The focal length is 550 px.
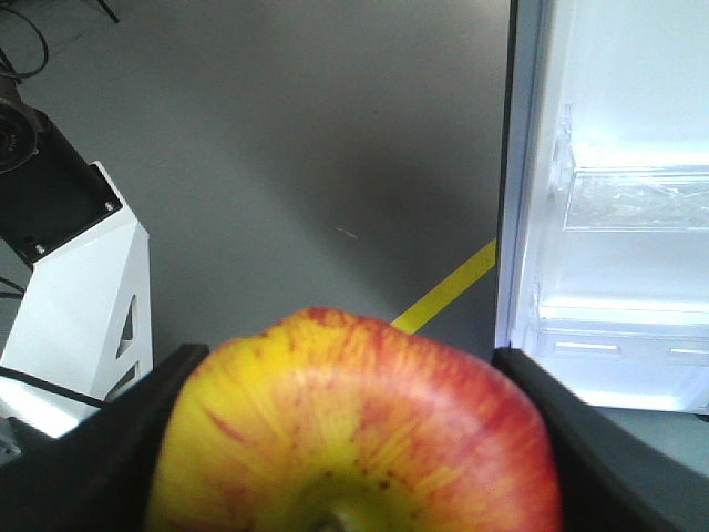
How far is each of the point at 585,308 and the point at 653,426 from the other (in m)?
0.48

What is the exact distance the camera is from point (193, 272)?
1.42m

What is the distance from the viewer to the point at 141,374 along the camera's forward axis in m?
0.54

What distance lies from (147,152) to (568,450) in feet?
6.03

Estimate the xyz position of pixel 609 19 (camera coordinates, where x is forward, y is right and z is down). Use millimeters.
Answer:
(410, 186, -165)

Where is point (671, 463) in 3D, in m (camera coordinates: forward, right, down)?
(0.081, 0.046, 0.032)

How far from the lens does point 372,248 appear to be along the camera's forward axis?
4.555 ft

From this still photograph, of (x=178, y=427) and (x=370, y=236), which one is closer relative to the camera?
(x=178, y=427)

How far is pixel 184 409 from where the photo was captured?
8.6 centimetres

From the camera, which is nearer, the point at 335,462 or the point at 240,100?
the point at 335,462

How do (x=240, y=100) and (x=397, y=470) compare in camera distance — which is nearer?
(x=397, y=470)

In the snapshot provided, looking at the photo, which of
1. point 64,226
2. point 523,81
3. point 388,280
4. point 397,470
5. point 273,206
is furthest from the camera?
point 273,206

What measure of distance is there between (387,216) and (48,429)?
1.08 m

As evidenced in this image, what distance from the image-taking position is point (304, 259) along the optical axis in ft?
4.58

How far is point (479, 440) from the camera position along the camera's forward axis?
0.08 meters

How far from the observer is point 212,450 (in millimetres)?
80

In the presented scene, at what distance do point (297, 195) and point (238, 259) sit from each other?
0.830ft

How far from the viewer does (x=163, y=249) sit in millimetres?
1483

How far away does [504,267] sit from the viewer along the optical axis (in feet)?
2.28

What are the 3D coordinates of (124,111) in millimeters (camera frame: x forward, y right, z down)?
(1912, -801, -457)

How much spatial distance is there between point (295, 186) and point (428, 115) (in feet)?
1.52

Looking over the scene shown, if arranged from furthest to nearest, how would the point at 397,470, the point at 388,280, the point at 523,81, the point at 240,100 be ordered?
the point at 240,100, the point at 388,280, the point at 523,81, the point at 397,470

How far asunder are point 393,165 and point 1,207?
3.841 feet
